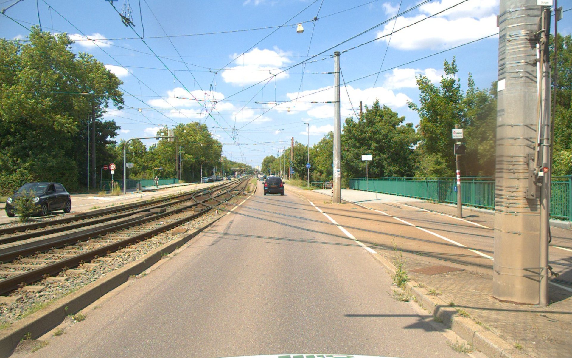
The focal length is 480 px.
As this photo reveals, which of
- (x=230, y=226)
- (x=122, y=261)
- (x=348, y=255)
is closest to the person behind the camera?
(x=122, y=261)

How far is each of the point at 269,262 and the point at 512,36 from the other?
5.28 metres

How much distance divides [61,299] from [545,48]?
6.11 m

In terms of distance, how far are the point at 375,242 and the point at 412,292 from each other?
5180 millimetres

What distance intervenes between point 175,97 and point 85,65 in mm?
36320

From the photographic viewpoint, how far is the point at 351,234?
1317 cm

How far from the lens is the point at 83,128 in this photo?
195 feet

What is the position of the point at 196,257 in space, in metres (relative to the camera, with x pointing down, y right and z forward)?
(1.47, -1.79, 9.11)

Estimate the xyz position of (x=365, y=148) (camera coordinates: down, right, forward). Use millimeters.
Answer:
(-2955, 8354, 53739)

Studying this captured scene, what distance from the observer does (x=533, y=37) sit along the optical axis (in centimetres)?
575

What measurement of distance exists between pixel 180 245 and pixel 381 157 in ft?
146

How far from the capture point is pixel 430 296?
584 cm

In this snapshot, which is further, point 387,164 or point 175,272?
point 387,164

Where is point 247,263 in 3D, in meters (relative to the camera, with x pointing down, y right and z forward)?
(1.47, -0.76, 8.45)

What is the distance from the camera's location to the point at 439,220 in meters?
17.0

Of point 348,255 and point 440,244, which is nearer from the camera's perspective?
point 348,255

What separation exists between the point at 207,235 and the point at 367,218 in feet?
23.6

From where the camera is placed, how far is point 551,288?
6788 millimetres

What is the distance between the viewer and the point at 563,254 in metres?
9.85

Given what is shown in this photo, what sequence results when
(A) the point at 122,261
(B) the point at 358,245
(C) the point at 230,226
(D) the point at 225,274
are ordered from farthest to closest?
1. (C) the point at 230,226
2. (B) the point at 358,245
3. (A) the point at 122,261
4. (D) the point at 225,274

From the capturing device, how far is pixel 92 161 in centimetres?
6091

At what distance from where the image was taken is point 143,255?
848 centimetres

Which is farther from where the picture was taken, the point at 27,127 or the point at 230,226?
the point at 27,127
